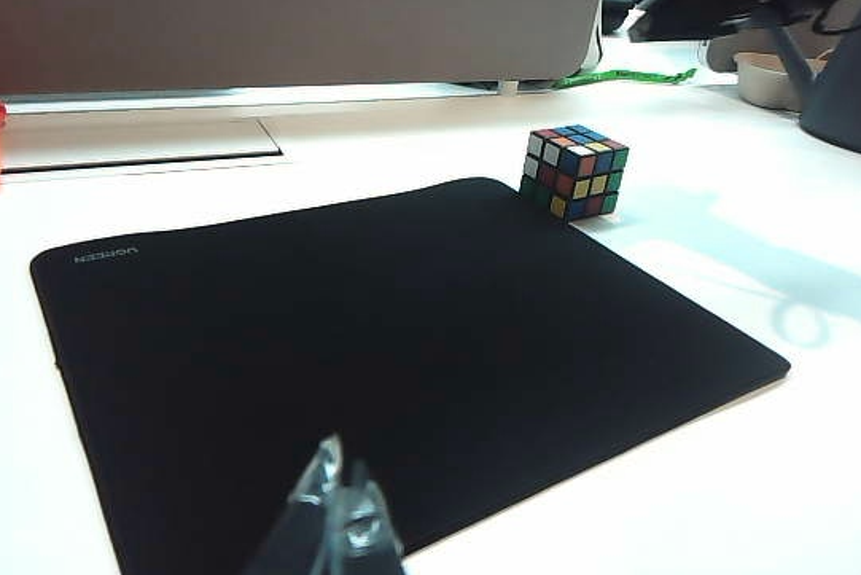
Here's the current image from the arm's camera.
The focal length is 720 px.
The cube has a width of 0.07m.
